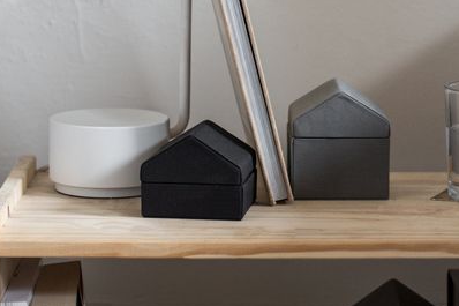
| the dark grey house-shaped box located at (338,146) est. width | 8 centimeters |
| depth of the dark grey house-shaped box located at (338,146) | 123 centimeters |
